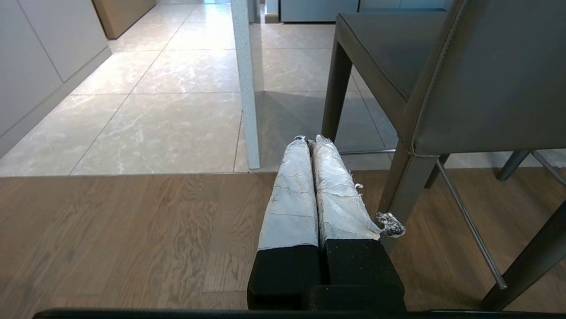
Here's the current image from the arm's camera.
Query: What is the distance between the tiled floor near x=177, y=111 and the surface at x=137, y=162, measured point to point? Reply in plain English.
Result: The distance from the tiled floor near x=177, y=111 to the surface at x=137, y=162 is 36.2 centimeters.
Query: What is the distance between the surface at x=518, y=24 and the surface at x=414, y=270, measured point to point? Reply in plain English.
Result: The distance from the surface at x=518, y=24 to the surface at x=414, y=270 is 71.1 centimeters.
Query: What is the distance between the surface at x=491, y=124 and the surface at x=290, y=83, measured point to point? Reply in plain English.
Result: The distance from the surface at x=491, y=124 to the surface at x=290, y=83 is 131.5 centimeters.
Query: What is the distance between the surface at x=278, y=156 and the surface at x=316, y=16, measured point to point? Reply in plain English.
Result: The distance from the surface at x=278, y=156 to the surface at x=316, y=16 is 159.4 centimeters.
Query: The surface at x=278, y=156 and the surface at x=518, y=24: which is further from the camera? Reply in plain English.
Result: Between the surface at x=278, y=156 and the surface at x=518, y=24, the object deeper in the scene is the surface at x=278, y=156.
